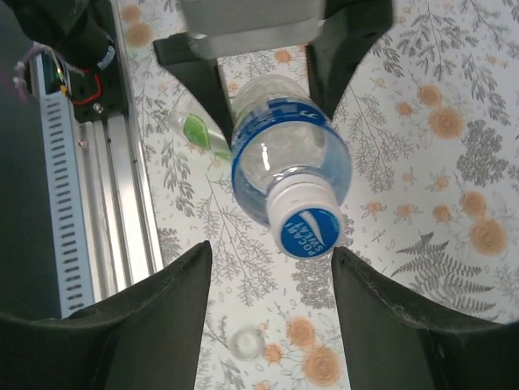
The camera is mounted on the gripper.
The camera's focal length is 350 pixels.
Along where the gripper points, the separation between its tips and the bottle @ (292,166) is 3.6 centimetres.
Relative to the jaws, the side-to-side position of the white cap @ (305,219) is 1.3 centimetres to the right.
